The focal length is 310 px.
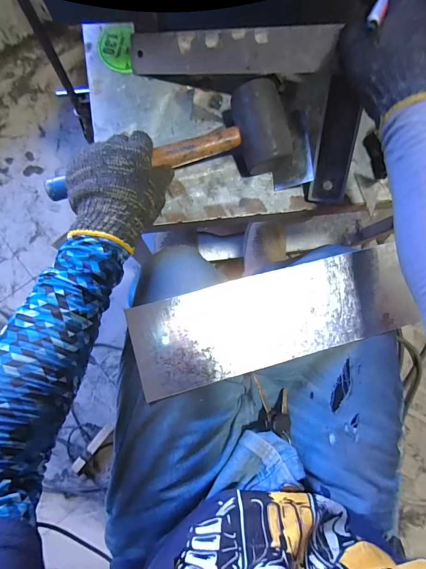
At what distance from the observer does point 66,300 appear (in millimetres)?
280

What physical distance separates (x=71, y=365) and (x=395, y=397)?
36.6 centimetres

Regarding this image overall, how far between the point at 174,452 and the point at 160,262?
0.694 feet

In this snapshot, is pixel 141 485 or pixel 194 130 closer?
pixel 141 485

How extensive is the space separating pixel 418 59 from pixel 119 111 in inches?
13.39

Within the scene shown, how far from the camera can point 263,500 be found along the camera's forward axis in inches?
13.07

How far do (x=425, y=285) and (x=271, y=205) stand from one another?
21.7cm

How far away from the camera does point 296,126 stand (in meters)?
0.411

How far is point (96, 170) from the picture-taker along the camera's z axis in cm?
31.6

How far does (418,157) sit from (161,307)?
279mm

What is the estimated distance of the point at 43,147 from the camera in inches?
36.09

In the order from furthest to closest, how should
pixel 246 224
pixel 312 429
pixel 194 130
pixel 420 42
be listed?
pixel 246 224
pixel 194 130
pixel 312 429
pixel 420 42

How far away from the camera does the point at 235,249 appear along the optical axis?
32.17 inches

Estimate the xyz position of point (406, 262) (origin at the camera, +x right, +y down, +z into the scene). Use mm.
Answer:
(181, -21, 288)

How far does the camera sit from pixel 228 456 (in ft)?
1.190

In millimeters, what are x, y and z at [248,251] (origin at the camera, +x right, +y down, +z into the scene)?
(89, -83, 777)

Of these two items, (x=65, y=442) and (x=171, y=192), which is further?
(x=65, y=442)

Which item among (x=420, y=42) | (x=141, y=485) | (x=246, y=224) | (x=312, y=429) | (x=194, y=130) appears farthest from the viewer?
(x=246, y=224)

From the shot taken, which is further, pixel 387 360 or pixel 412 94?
pixel 387 360

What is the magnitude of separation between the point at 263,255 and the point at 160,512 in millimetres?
565

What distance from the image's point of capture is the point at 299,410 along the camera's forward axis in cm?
39.9

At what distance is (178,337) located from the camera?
0.332m

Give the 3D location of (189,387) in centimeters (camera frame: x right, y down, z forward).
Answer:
(-2.6, 11.2, 33.5)
